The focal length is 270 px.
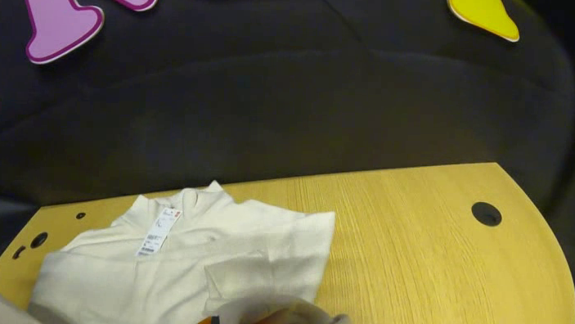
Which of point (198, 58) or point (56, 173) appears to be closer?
point (198, 58)

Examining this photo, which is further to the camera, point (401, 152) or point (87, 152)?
point (401, 152)

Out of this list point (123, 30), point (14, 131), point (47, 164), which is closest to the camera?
point (123, 30)

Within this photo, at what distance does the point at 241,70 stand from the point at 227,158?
0.165m

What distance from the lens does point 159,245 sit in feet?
1.059

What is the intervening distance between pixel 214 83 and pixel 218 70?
1.9 cm

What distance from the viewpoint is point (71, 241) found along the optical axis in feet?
1.061

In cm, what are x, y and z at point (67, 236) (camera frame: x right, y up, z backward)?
(-41.9, -14.8, -35.9)

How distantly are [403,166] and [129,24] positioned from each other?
0.471 m

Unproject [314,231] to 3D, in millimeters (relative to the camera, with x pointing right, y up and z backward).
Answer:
(35, -93, -310)

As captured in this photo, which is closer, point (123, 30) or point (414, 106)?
point (123, 30)

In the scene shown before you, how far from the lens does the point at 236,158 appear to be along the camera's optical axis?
1.326ft

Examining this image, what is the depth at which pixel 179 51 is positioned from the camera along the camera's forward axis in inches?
10.16

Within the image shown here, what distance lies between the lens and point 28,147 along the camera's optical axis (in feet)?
0.954

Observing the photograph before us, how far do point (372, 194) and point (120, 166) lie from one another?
1.372 feet

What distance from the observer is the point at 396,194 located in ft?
1.304

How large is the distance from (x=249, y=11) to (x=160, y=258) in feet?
1.183

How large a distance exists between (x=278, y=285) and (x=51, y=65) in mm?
406

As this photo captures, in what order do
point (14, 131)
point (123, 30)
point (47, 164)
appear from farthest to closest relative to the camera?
point (47, 164) > point (14, 131) > point (123, 30)

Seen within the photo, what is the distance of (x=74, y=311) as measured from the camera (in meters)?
0.195

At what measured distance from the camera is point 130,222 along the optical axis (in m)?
0.366

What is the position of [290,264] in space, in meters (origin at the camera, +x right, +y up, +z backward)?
(0.007, -0.126, -0.270)

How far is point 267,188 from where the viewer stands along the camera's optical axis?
44.0cm
